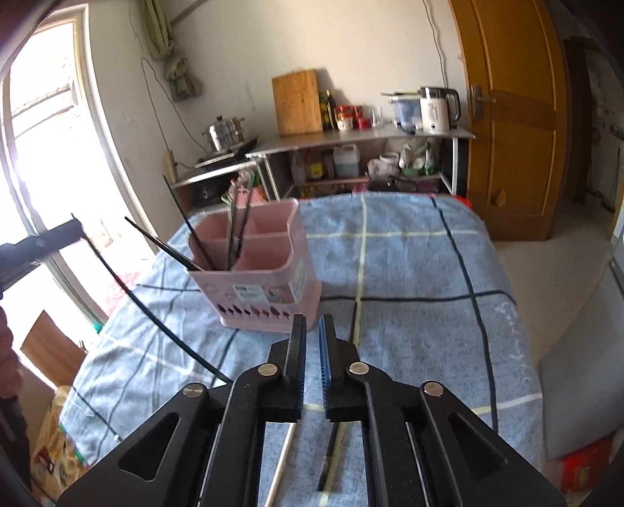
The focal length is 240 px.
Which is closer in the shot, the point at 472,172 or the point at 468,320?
the point at 468,320

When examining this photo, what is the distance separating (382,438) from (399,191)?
1329 millimetres

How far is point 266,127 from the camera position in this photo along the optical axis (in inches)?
59.21

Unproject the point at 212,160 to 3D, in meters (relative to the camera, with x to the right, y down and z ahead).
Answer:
(-0.587, -0.609, 1.269)

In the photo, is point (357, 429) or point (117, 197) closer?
point (357, 429)

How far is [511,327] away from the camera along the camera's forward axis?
0.214 m

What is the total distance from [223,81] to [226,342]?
1803 millimetres

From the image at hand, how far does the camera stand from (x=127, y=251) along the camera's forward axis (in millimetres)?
2466

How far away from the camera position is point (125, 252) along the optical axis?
2495 millimetres

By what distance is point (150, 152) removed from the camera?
118.2cm

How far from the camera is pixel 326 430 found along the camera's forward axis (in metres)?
0.197

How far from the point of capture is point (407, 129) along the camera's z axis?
103.0 cm

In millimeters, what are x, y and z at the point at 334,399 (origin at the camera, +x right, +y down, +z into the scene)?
(8, 44, 67)

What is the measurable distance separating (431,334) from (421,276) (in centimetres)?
9.9

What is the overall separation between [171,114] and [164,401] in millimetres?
1787

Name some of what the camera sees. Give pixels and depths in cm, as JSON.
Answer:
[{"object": "pale chopstick", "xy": [283, 464], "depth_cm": 17.4}, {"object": "dark chopstick", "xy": [353, 320], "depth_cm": 29.6}]

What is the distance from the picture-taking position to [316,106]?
128.1 centimetres

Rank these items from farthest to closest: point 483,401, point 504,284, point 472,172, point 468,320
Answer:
point 472,172, point 504,284, point 468,320, point 483,401
